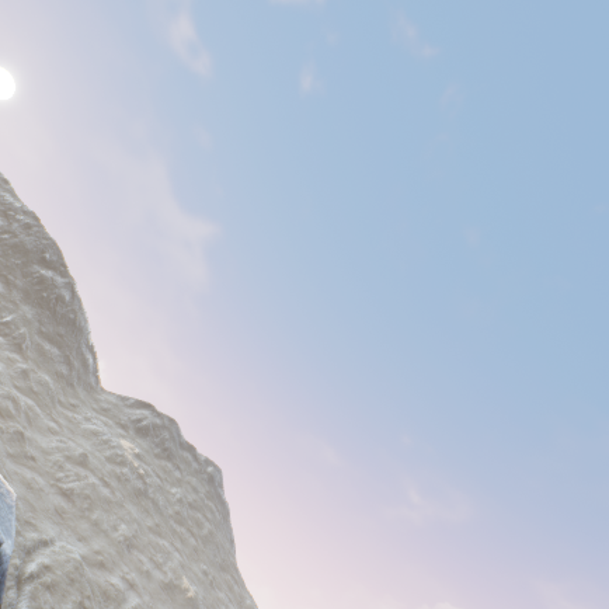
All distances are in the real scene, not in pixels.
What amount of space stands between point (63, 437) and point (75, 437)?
413cm

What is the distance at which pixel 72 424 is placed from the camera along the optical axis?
67335mm

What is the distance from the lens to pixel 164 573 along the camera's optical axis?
2167 inches

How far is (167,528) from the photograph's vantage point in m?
71.1

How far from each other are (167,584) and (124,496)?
15101mm

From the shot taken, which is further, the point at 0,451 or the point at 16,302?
the point at 16,302

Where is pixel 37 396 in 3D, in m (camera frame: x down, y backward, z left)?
(13.92, -61.76, 40.37)

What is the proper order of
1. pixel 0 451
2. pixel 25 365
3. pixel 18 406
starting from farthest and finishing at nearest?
pixel 25 365 > pixel 18 406 > pixel 0 451

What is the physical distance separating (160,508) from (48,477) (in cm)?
3212

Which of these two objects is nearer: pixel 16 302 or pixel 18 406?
pixel 18 406

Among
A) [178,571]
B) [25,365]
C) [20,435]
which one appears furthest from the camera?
[25,365]

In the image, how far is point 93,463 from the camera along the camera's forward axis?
60182mm

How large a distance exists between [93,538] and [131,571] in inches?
244

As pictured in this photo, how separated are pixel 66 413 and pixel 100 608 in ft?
141

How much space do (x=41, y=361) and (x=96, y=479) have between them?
86.1 ft

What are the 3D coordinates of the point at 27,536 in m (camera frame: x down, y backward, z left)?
(18.57, -31.56, 22.22)

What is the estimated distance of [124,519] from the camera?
181 feet

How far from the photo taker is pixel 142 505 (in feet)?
218

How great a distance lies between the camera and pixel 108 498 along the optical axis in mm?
55933

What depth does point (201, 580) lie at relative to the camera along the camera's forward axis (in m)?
68.1

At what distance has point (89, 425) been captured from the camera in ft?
237

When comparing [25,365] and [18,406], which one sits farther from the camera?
[25,365]

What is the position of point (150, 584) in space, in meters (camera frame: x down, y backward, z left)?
(33.46, -48.24, 18.47)
